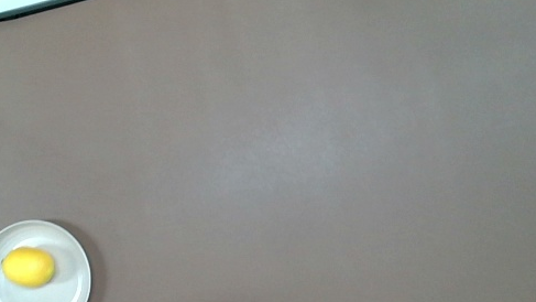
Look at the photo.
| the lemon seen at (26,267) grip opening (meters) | 0.080 |
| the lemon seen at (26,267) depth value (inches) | 26.2 |
